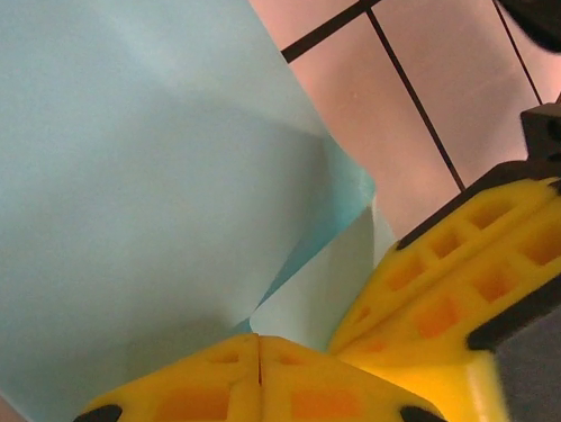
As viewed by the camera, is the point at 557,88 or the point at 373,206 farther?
the point at 557,88

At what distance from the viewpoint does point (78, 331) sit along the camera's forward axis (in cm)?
7.9

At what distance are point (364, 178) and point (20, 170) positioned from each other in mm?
94

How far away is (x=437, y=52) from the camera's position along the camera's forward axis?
0.580 ft

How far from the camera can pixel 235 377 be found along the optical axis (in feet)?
0.240

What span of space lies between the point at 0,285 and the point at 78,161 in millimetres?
26

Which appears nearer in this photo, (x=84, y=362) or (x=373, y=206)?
(x=84, y=362)

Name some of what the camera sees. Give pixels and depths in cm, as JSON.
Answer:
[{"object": "paper", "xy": [93, 173], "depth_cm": 8.4}]

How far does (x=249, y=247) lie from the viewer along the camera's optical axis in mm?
106

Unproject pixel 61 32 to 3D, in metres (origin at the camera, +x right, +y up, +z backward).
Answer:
(-0.044, 0.036, -0.084)

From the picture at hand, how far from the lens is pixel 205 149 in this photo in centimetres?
10.2

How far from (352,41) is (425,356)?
10.0 centimetres

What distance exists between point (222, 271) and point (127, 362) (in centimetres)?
2.8

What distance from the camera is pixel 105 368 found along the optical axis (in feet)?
0.266

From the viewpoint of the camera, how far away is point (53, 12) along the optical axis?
0.083 meters

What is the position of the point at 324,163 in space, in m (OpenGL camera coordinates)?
(0.012, 0.013, -0.126)

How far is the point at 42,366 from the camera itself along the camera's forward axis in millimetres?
74
